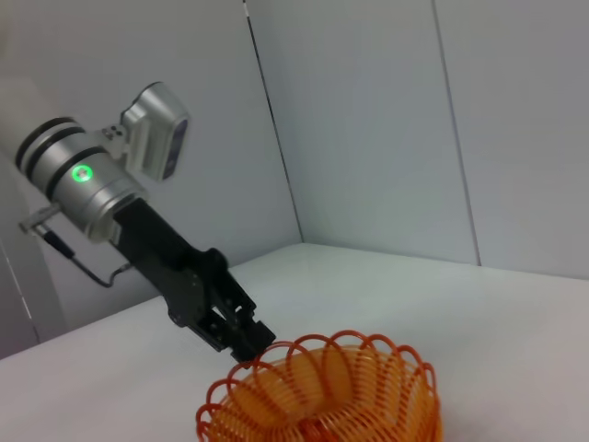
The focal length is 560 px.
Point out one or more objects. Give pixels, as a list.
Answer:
- basket [322,395]

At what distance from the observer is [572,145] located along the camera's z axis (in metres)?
0.524

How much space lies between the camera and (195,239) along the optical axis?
0.986 m
